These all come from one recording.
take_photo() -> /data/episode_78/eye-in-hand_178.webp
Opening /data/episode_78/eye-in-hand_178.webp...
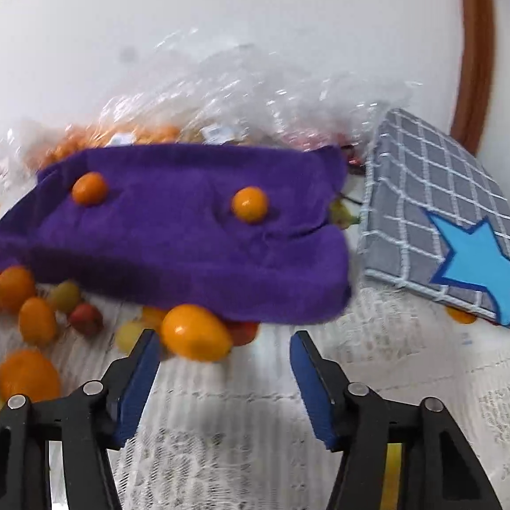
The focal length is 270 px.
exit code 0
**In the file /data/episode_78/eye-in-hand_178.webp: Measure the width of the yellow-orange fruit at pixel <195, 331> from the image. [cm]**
4.3 cm.

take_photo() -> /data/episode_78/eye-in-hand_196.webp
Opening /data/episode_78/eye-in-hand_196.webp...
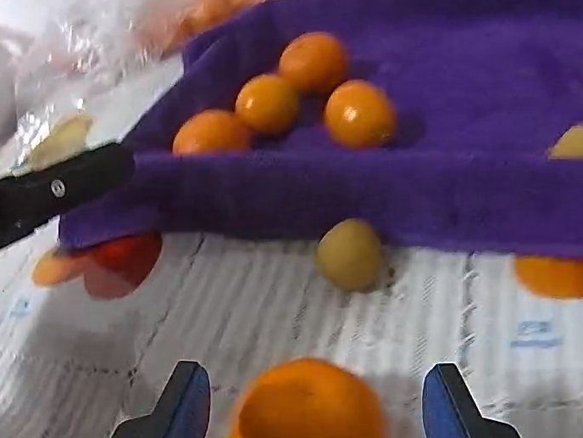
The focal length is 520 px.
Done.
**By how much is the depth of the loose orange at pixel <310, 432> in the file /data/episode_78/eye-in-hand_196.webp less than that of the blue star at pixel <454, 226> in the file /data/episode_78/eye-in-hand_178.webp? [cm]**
8.9 cm.

